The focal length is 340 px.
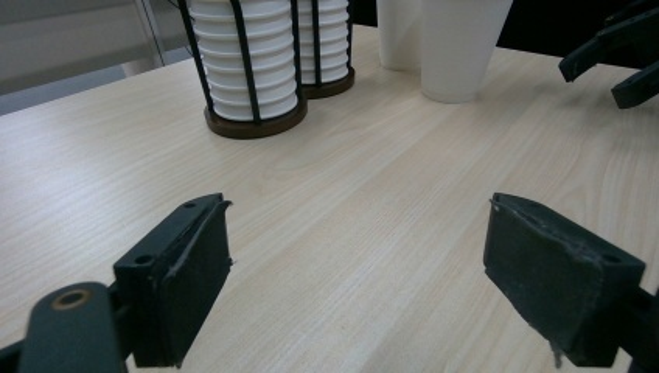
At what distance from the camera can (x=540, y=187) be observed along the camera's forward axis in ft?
0.786

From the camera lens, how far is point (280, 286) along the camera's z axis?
185mm

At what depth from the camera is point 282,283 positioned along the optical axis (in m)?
0.186

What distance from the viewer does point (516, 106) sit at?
33.5 centimetres

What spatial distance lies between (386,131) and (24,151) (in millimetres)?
325

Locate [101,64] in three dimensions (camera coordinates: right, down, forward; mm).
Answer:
(-694, -372, 1019)

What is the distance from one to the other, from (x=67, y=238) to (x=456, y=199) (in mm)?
261

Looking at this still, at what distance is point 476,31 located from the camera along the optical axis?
30.0 cm

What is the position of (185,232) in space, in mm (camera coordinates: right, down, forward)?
(-31, 10, 73)

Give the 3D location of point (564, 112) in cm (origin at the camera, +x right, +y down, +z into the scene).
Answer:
(22.6, -7.1, 32.1)

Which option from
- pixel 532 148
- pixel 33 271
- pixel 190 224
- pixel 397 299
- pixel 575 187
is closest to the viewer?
pixel 190 224

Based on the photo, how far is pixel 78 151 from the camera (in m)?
0.295

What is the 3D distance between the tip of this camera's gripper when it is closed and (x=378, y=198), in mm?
127

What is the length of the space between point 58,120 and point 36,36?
0.815 metres

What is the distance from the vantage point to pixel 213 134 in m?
0.307

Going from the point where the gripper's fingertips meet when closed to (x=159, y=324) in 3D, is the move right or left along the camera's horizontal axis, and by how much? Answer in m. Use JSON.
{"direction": "left", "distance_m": 0.041}

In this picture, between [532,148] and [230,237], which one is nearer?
[230,237]

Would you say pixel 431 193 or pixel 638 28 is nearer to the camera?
pixel 431 193

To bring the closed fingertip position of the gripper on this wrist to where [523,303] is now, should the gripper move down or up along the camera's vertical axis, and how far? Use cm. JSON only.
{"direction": "down", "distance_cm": 2.1}

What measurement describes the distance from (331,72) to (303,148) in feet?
0.360

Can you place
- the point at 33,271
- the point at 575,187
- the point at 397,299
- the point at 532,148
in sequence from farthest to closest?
the point at 532,148 → the point at 575,187 → the point at 33,271 → the point at 397,299

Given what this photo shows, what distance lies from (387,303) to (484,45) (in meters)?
0.260

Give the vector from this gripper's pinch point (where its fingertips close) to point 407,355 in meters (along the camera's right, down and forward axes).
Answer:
(0.026, 0.070, 0.041)

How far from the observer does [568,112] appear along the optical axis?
0.320 m

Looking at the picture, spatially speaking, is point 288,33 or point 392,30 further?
point 392,30

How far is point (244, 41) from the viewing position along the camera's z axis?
9.89 inches

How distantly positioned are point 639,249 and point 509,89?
0.223 metres
